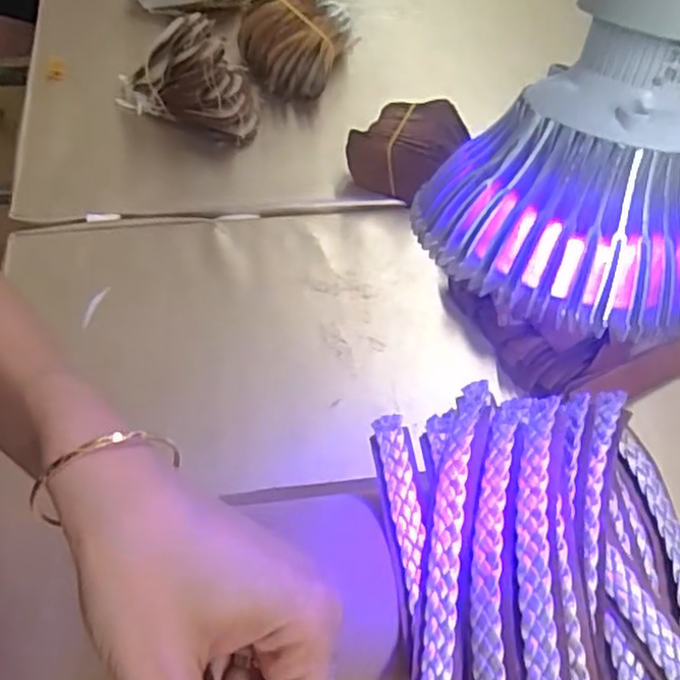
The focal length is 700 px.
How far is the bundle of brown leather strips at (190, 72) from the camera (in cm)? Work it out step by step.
Edge pixels: (125, 80), (257, 131)
True span ≈ 10.7 cm
Span in pixels = √((257 − 125)² + (131 − 80)²) = 142 px
Depth = focal length × true span / span in pixels = 700 × 10.7 / 142 = 52.7 cm
